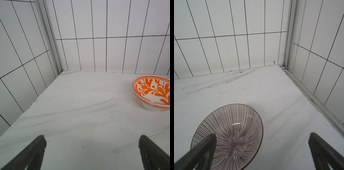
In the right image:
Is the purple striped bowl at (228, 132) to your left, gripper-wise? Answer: yes
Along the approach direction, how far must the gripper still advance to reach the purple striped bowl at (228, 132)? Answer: 7 cm ahead.
